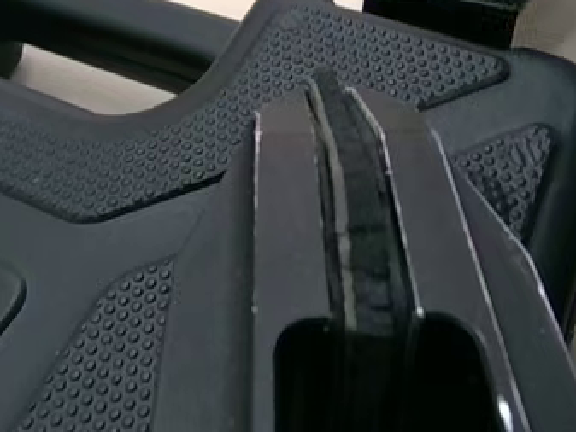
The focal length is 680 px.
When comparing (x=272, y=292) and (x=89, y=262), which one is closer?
(x=272, y=292)

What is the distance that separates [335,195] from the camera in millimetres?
65

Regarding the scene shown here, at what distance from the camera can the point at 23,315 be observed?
9.6 centimetres

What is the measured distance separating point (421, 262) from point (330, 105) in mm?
28

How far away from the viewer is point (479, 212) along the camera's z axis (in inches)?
2.67

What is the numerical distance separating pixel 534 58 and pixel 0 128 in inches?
3.53

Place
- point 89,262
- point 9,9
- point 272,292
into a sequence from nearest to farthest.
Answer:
point 272,292
point 89,262
point 9,9

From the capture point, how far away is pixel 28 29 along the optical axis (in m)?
0.14

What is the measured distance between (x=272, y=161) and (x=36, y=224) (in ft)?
0.17

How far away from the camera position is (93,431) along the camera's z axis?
0.09 meters

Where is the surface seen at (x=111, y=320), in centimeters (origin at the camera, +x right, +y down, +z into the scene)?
(-2.3, 1.4, 9.3)

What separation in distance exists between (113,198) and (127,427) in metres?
0.03

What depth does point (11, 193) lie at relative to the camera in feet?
0.35

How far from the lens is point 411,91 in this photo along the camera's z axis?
0.11 meters

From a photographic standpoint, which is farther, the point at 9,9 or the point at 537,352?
the point at 9,9

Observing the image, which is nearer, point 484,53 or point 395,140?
point 395,140

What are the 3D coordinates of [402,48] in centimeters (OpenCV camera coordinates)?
(2.1, -3.0, 11.8)

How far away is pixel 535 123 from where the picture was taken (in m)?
0.10

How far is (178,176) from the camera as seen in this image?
103 mm

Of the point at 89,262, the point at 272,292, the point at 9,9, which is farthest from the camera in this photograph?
the point at 9,9

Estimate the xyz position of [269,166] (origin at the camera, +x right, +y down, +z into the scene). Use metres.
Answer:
(-0.002, -0.005, 0.068)

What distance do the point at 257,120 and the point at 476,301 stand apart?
0.03m

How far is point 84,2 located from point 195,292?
9.5cm
